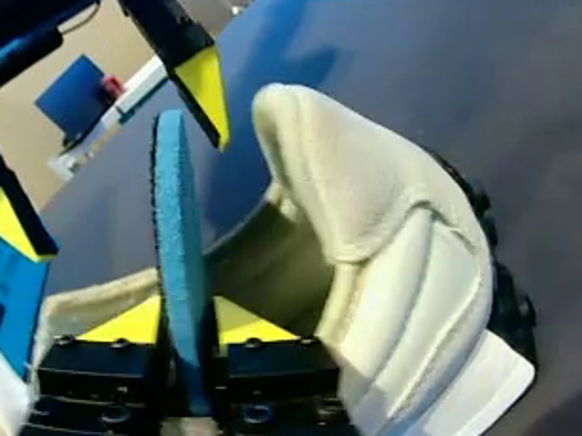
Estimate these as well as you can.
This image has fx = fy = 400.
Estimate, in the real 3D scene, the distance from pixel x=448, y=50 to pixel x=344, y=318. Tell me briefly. Between pixel x=448, y=50 and pixel x=344, y=318, the distance is 25.4 cm.
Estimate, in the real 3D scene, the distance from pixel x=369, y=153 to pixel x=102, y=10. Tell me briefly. Between pixel x=369, y=153 and pixel x=102, y=10, the distance is 218.8 cm.
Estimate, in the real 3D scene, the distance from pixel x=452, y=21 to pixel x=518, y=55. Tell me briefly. Between pixel x=452, y=21 and pixel x=518, y=55, the distance is 8.9 cm.
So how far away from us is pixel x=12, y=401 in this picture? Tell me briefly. The distance from the camera to pixel x=12, y=401 is 10.5 cm.
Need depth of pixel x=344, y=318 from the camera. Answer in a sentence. The distance from the camera to pixel x=344, y=318 comes out to 8.2 cm.
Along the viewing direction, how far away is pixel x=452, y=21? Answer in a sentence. The estimated depth of pixel x=452, y=21 from the camera is 28.1 cm.
